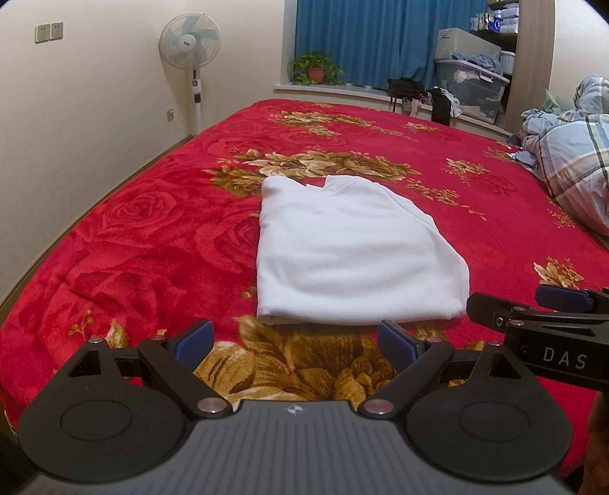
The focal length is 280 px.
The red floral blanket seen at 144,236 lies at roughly 0.396m from the camera.
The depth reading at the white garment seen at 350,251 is 0.329m.
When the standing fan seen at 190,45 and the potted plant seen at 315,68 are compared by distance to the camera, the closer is the standing fan.
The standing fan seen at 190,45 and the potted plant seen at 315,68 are 1.086m apart.
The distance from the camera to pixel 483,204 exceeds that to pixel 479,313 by 0.451m.
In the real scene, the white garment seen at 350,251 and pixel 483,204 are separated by 0.507m, point to point.
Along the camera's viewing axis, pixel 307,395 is 0.238m out.
